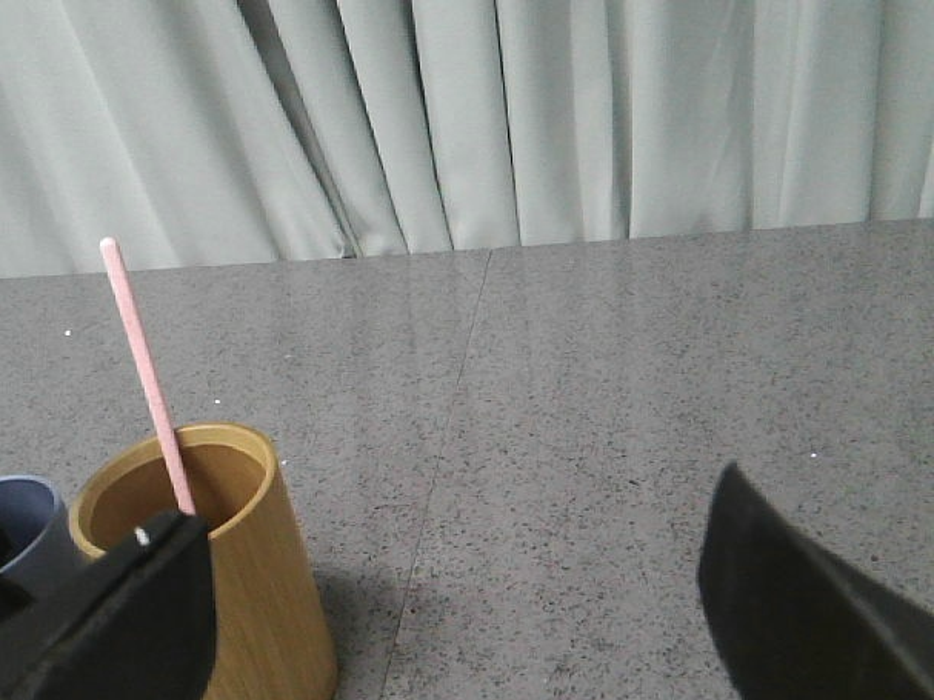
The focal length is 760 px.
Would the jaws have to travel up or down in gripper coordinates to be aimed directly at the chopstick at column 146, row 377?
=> Down
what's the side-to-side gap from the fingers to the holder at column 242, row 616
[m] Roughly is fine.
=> Left 0.08 metres
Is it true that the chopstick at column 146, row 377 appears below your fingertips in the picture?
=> No
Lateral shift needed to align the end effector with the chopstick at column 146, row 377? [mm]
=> Left 117 millimetres
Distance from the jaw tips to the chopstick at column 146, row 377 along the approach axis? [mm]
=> 174 millimetres
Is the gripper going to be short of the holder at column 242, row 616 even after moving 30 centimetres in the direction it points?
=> No
